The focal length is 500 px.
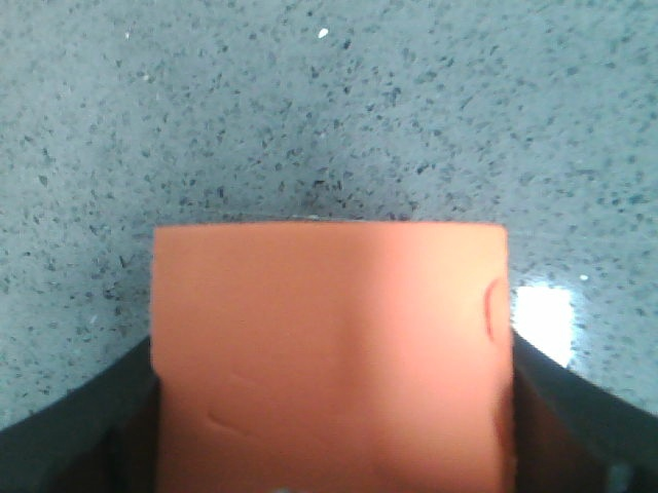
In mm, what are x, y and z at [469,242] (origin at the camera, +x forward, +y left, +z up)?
(86, -24, -3)

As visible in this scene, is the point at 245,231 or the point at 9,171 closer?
the point at 245,231

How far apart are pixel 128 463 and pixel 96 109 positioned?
0.14 metres

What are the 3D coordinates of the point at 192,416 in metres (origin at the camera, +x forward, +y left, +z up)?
(0.083, 0.023, -0.032)

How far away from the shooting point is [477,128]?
0.16 m

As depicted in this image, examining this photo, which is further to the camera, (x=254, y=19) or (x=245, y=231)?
(x=254, y=19)

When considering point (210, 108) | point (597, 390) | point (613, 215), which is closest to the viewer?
point (597, 390)

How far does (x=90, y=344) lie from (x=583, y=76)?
0.586ft

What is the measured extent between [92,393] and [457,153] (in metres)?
0.12

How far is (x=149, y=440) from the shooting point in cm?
8.0

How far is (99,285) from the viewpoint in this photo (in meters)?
0.17

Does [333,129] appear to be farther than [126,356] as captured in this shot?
Yes

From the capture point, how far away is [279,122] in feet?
0.56

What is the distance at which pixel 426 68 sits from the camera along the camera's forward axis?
16.5cm

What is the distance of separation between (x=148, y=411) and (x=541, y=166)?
0.424 ft

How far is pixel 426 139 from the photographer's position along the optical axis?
0.531ft

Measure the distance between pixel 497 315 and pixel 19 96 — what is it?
183 millimetres

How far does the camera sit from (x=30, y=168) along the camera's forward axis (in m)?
0.18

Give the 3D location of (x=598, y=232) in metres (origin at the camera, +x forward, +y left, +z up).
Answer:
(0.150, -0.080, -0.003)

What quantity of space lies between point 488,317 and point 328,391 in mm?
29

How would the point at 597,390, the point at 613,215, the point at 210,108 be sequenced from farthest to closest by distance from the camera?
the point at 210,108 → the point at 613,215 → the point at 597,390

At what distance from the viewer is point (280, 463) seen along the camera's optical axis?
81mm

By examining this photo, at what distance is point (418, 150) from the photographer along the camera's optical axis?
0.16m
